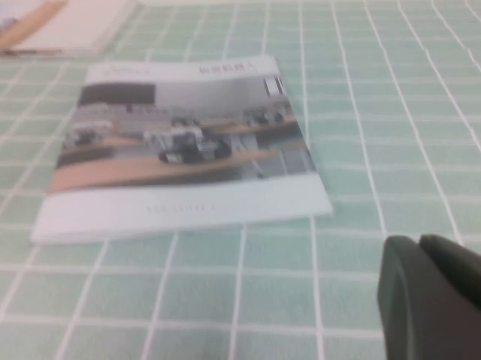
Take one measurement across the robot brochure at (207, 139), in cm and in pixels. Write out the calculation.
Real size ≈ 20.8 cm
Edges: (58, 157), (300, 128)
Apparent size = √((300 − 58)² + (157 − 128)²) = 244 px
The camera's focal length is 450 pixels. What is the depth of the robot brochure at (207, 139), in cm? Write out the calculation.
Depth = focal length × real size / apparent size = 450 × 20.8 / 244 = 38.4 cm
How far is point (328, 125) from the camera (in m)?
0.416
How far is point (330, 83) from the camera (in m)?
0.479
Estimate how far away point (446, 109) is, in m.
0.429
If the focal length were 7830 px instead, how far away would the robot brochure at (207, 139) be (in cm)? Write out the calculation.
Depth = focal length × real size / apparent size = 7830 × 20.8 / 244 = 667.5 cm
